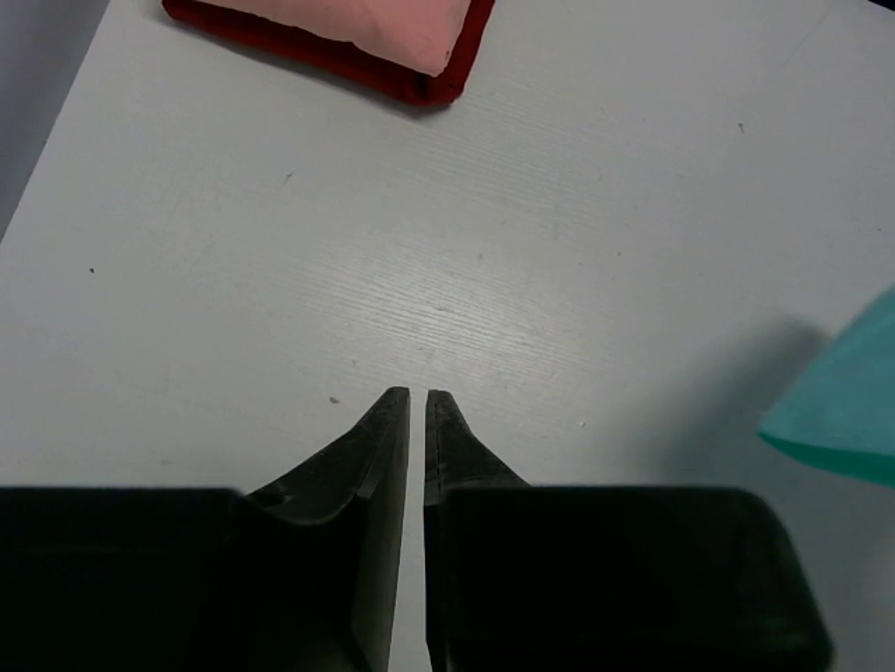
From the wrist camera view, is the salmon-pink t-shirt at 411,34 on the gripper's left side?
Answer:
Yes.
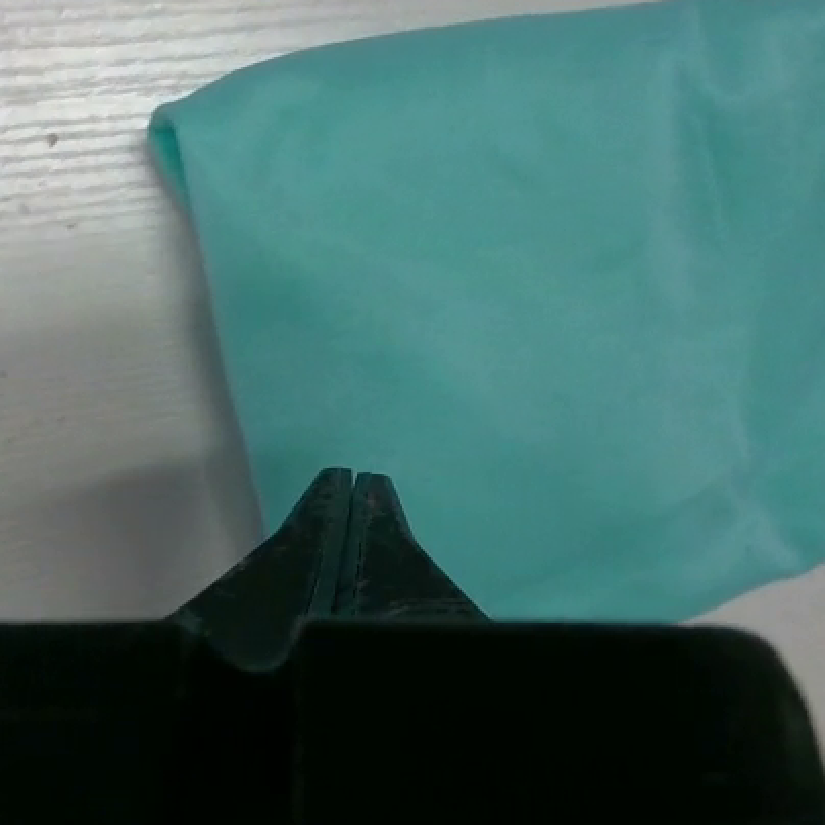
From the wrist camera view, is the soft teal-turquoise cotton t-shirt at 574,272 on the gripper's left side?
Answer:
No.
